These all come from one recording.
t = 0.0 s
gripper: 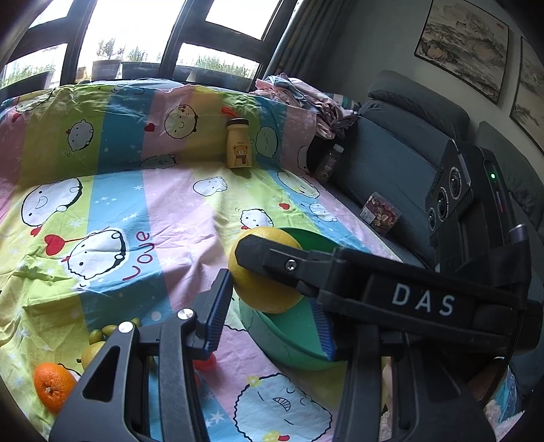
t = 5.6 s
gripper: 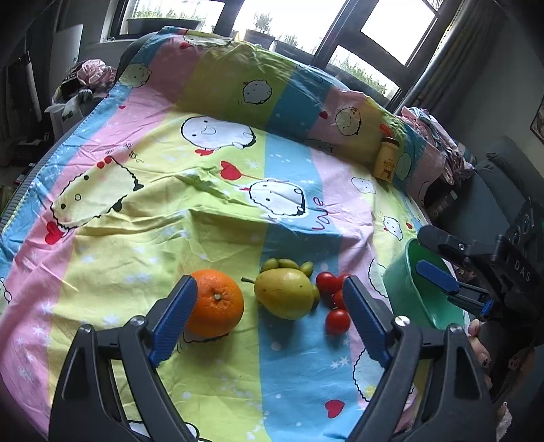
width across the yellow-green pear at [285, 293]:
6.4 cm
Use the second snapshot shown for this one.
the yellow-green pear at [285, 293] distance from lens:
19.2 cm
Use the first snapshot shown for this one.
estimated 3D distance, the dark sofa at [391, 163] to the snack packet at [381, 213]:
23.3 cm
